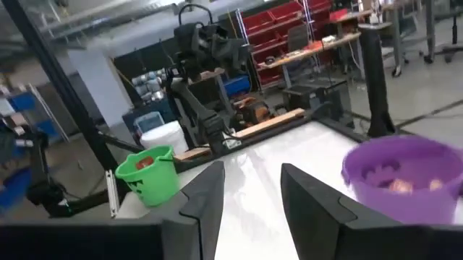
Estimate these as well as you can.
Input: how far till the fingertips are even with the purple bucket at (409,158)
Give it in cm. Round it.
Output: Roughly 25 cm
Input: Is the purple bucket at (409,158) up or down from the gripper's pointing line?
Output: Down
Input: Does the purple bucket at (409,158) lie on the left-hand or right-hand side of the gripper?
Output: Right
